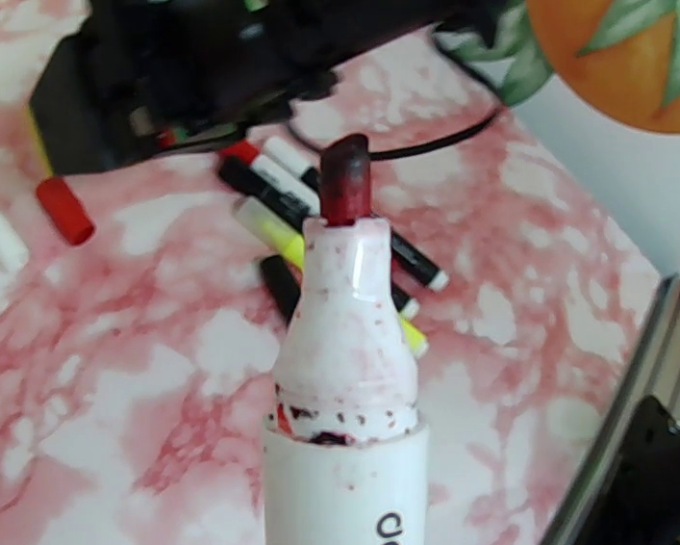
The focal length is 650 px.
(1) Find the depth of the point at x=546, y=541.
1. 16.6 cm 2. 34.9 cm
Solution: 2
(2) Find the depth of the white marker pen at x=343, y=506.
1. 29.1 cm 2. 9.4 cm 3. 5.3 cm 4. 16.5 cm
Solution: 3
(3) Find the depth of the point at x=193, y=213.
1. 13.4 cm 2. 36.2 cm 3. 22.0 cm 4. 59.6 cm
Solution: 2
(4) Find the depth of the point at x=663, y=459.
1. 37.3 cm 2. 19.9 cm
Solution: 1
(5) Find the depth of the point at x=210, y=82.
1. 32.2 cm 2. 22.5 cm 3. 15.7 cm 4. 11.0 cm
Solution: 2
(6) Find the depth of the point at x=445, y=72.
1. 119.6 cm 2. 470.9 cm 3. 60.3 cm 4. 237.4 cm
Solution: 3
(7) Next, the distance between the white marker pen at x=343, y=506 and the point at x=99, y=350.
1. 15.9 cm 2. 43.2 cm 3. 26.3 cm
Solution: 3
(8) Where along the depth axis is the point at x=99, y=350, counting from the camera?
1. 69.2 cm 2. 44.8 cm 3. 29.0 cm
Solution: 3
